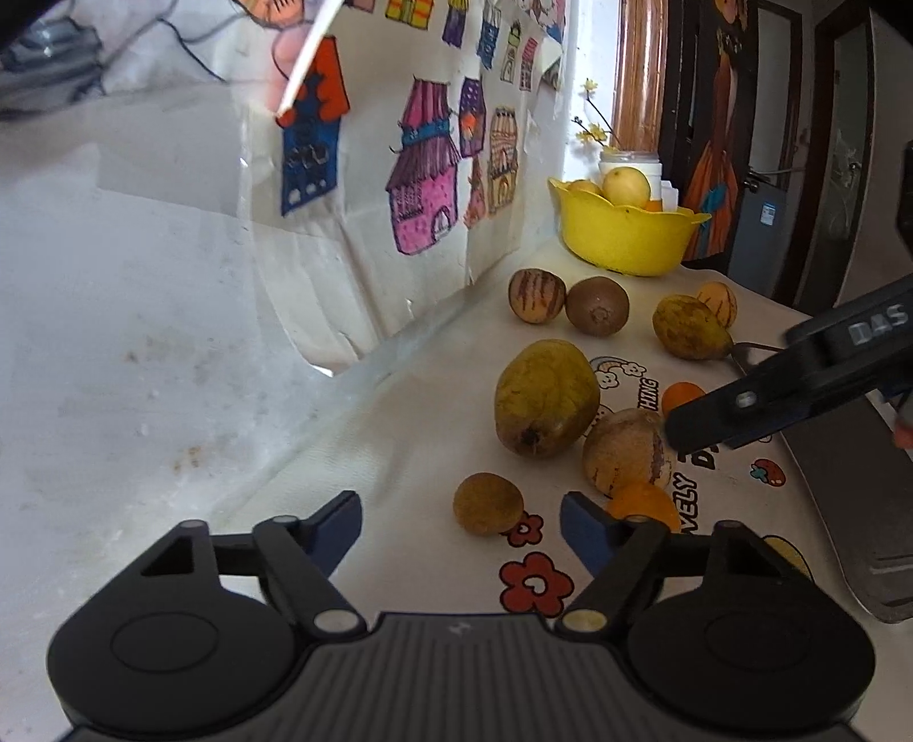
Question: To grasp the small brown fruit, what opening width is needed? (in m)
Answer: Somewhere near 0.030 meters.

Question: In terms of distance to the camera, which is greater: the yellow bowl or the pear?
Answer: The yellow bowl is farther.

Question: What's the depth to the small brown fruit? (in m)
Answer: Roughly 0.167 meters from the viewpoint.

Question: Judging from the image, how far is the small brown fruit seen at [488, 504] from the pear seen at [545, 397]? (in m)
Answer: 0.057 meters or so.

